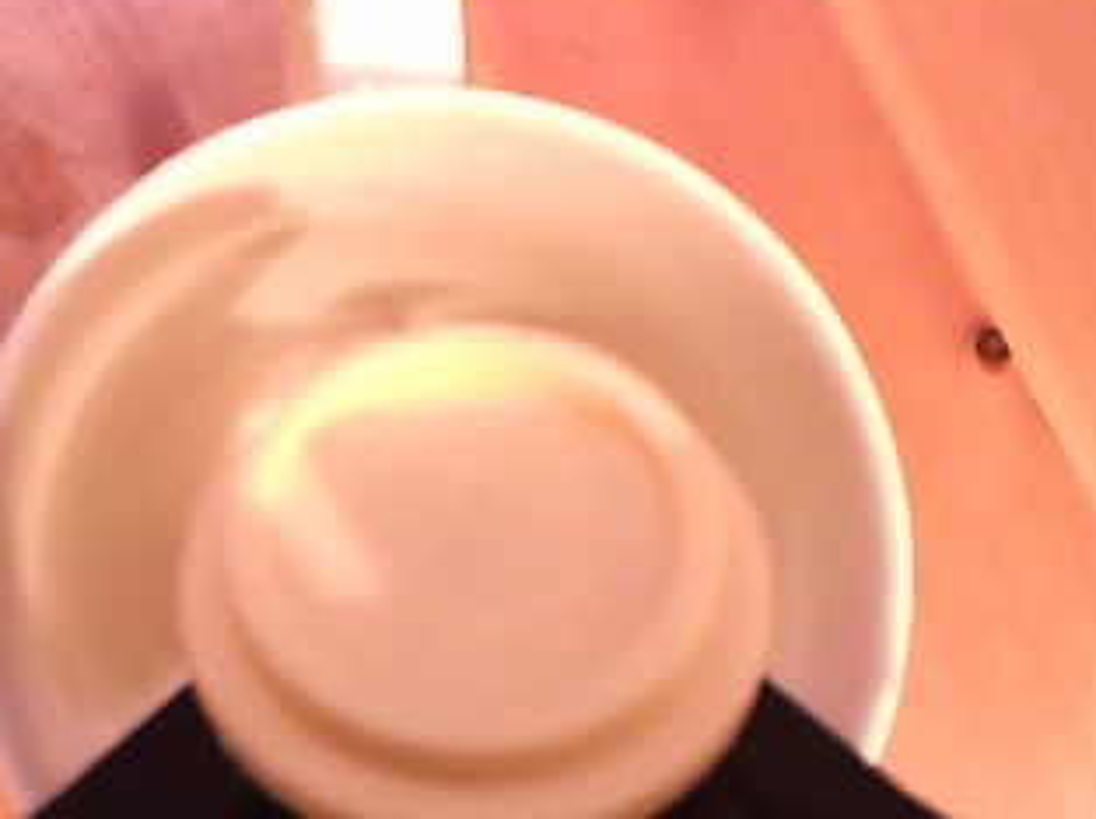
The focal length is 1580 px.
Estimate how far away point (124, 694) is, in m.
0.14
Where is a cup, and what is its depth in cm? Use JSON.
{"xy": [411, 260], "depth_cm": 16.4}
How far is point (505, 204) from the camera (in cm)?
15.3
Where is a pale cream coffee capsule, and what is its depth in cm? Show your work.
Position in the image: (474, 575)
Edge pixels: (264, 784), (723, 469)
Apparent size = √((723 − 264)² + (784 − 469)²) = 557 px
Physical size ≈ 3.3 cm
Depth = focal length × physical size ÷ apparent size = 1580 × 3.3 ÷ 557 = 9.4 cm
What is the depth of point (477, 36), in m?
0.23
